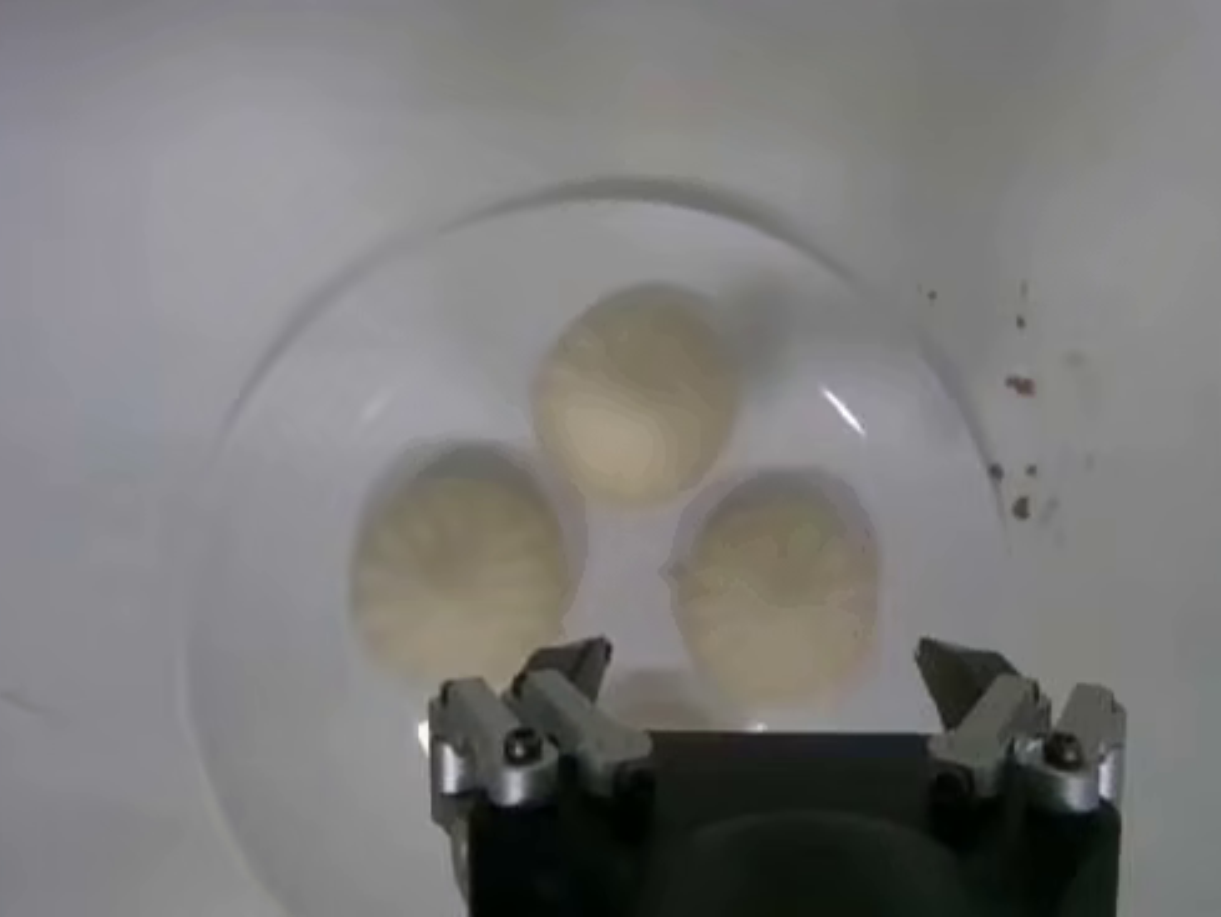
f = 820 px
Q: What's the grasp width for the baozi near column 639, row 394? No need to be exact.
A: 8 cm
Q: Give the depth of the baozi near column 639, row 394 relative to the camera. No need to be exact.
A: 34 cm
